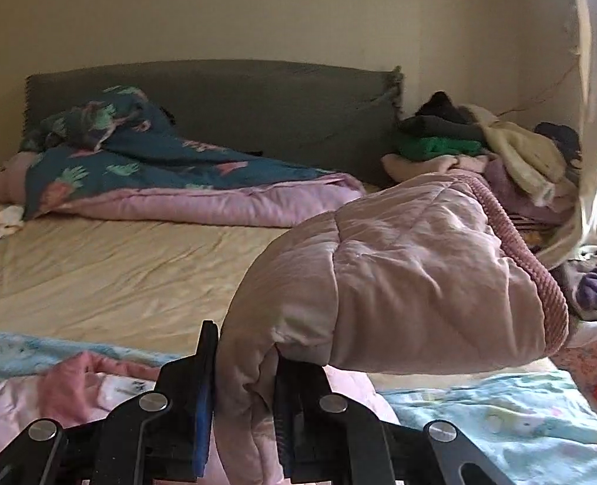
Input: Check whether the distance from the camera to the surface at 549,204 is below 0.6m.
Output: no
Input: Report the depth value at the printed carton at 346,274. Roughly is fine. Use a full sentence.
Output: I don't see any printed carton in this image.
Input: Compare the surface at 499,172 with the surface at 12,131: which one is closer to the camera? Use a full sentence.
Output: Comparing the surface at 499,172 and the surface at 12,131, the smaller distance from the camera belongs to the surface at 499,172.
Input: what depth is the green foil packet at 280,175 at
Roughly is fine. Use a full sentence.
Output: I can't answer that: there isn't a green foil packet in the photo.
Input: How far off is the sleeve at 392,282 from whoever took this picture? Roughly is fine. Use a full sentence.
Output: Along the camera's viewing axis, the sleeve at 392,282 is 0.1m out.
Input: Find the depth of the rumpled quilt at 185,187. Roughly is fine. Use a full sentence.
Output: The z-distance from the camera to the rumpled quilt at 185,187 is 1.1m.
